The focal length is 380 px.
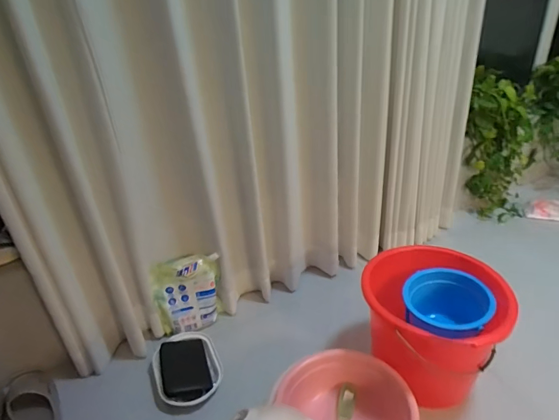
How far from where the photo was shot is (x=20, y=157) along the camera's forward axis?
88.6 centimetres

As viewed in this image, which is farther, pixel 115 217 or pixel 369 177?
pixel 369 177

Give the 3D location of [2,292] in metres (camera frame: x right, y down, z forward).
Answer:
(-0.778, 0.230, 1.064)

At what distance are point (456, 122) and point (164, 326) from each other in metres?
1.236

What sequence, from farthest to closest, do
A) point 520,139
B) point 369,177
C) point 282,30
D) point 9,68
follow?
1. point 520,139
2. point 369,177
3. point 282,30
4. point 9,68

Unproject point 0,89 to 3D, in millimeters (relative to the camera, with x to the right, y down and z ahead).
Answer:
(-618, -266, 839)

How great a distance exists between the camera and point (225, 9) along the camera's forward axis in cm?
92.2

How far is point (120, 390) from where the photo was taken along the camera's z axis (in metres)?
1.109

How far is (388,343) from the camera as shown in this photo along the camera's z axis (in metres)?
0.914

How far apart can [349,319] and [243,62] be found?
1001 millimetres

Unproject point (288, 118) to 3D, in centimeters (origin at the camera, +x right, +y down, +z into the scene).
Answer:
(2.7, -27.4, 113.5)

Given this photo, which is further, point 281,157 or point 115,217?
point 281,157

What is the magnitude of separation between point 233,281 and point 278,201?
12.36 inches

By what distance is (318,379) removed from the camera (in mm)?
958

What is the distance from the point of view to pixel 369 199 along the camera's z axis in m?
1.364

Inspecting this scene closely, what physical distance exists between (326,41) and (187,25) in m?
0.392

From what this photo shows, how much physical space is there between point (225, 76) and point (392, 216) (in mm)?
805

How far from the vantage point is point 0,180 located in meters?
0.875

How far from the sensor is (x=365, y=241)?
1.446 meters

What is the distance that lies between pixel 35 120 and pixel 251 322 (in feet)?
2.959

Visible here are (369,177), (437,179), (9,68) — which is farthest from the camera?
(437,179)

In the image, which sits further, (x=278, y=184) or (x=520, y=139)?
(x=520, y=139)

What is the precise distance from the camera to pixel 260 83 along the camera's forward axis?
104.1 cm
